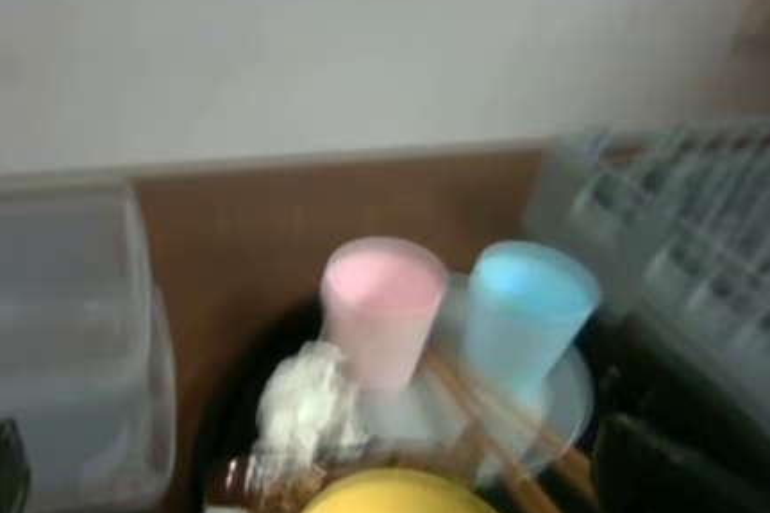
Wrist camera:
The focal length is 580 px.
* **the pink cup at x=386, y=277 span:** 9.8 cm
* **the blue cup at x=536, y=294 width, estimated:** 7.2 cm
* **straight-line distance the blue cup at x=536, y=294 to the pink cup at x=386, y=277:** 10.8 cm
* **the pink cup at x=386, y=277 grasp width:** 7.0 cm
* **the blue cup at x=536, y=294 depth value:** 41.0 cm
